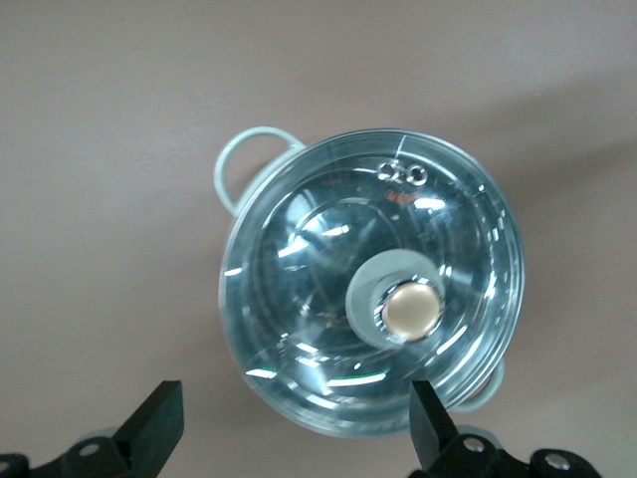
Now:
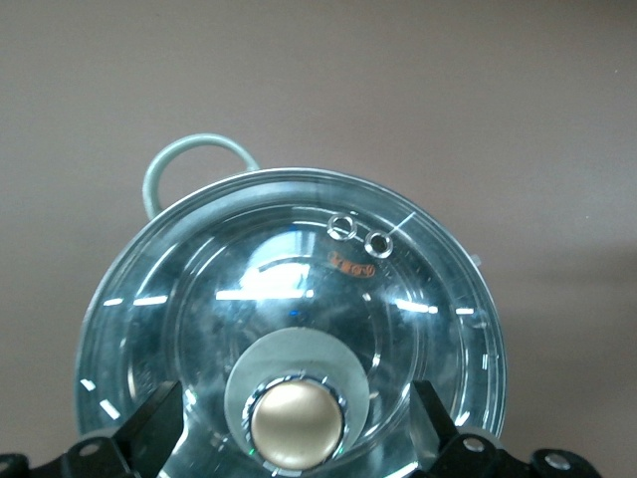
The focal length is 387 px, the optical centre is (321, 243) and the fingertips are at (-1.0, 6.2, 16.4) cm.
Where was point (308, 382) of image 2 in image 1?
[410, 282]
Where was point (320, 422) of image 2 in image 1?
[428, 304]
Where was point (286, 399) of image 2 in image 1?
[403, 297]
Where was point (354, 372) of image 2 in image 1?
[429, 268]
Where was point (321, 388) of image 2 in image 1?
[421, 283]
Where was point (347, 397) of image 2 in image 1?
[433, 285]
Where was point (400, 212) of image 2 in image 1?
[423, 146]
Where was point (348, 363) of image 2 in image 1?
[423, 264]
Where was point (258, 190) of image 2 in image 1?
[311, 162]
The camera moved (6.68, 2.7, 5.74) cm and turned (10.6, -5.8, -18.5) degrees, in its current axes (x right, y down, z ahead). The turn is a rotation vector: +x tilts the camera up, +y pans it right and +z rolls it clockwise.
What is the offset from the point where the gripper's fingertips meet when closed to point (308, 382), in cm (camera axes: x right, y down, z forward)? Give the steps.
Match in image 1: (410, 282)
Lens distortion: small
With the camera's turn undone = (410, 282) rotated by (-10.6, 5.8, 18.5) degrees = (426, 393)
Shift in x = 426 − 308 = 118 px
Pixels from centre = 426 − 321 = 105 px
Depth = (focal length × move right − pixels from centre × move ahead) ÷ shift = (387 × 6.68 − 105 × 5.74) ÷ 118 = (2585.16 − 602.7) ÷ 118 = 1982.46 ÷ 118 = 16.8 cm
Right of the camera = (x − centre x) × depth ÷ focal length = (308 − 321) × 16.8 ÷ 387 = -0.6 cm
Down from the camera = (y − centre y) × depth ÷ focal length = (382 − 243) × 16.8 ÷ 387 = 6.0 cm
From the fingertips = (right, down, depth) − fingertips = (-0.6, 6.0, 16.8) − (-1.0, 6.2, 16.4) = (0.4, -0.2, 0.4) cm
Between the fingers? yes
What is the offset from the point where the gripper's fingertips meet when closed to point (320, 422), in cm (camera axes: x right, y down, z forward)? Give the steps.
Match in image 1: (428, 304)
Lens distortion: small
With the camera's turn undone = (428, 304) rotated by (-10.6, 5.8, 18.5) degrees = (439, 424)
Shift in x = 439 − 320 = 119 px
Pixels from centre = 439 − 321 = 118 px
Depth = (focal length × move right − pixels from centre × move ahead) ÷ shift = (387 × 6.68 − 118 × 5.74) ÷ 119 = (2585.16 − 677.32) ÷ 119 = 1907.84 ÷ 119 = 16.0 cm
Right of the camera = (x − centre x) × depth ÷ focal length = (320 − 321) × 16.0 ÷ 387 = 0.0 cm
Down from the camera = (y − centre y) × depth ÷ focal length = (422 − 243) × 16.0 ÷ 387 = 7.4 cm
From the fingertips = (right, down, depth) − fingertips = (0.0, 7.4, 16.0) − (-1.0, 6.2, 16.4) = (1.0, 1.2, -0.4) cm
Between the fingers? maybe
